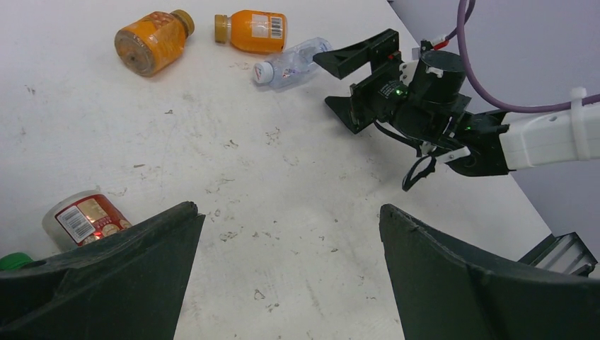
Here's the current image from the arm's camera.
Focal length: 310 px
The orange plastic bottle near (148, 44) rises 63 millimeters from the tabletop.
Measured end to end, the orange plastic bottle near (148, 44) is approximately 120 millimeters.
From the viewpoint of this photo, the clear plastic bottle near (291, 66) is 523 millimeters away.
